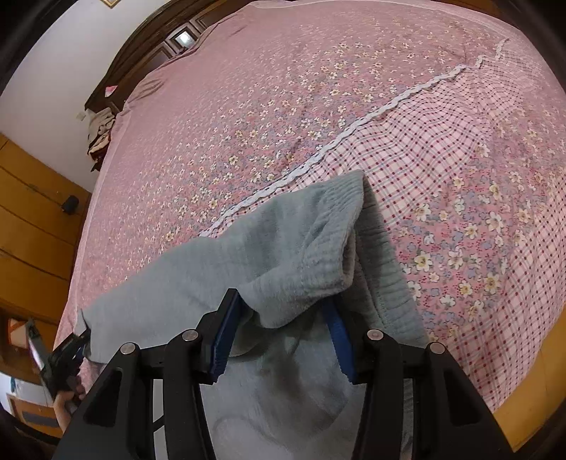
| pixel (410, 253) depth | 10.0 cm |
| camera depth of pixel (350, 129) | 13.8 cm |
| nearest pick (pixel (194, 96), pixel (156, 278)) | pixel (156, 278) |
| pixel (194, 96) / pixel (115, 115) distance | 181.2 cm |
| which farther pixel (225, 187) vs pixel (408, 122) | pixel (225, 187) |
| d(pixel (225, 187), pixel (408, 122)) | 15.6 cm |
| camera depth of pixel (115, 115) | 129.3 cm |
